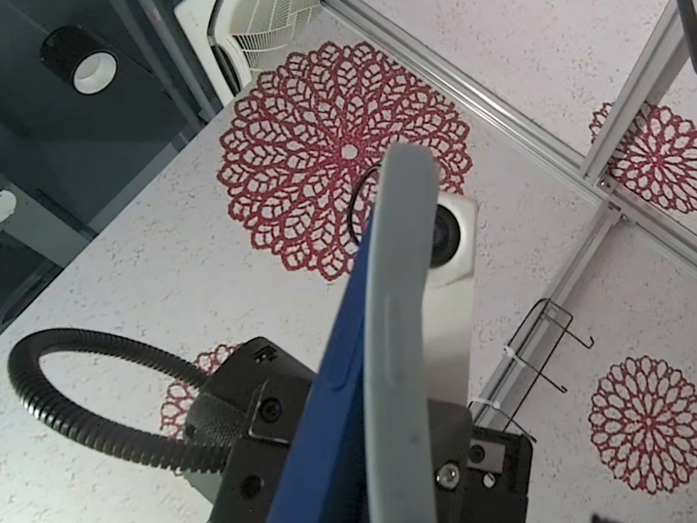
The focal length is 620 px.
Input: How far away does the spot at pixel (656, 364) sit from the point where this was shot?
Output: Around 81.8 cm.
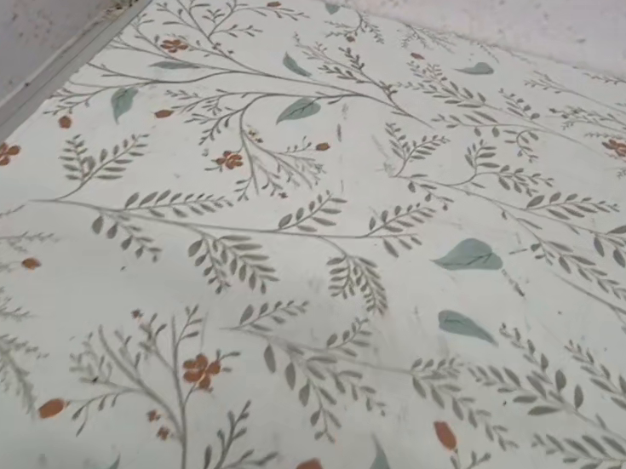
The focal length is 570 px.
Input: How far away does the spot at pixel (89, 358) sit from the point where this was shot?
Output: Around 18.8 cm.
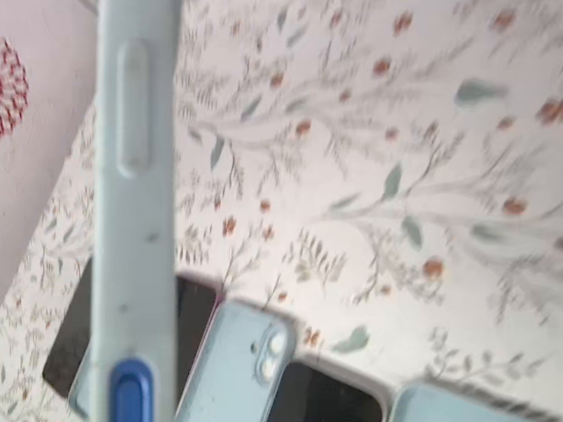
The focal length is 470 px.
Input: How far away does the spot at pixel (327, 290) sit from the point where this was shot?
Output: Around 36.1 cm.
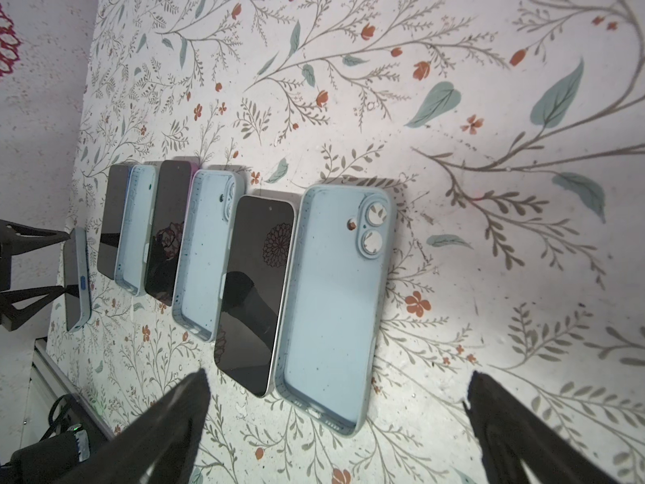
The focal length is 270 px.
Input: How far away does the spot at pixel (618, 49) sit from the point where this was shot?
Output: Around 11.4 cm.
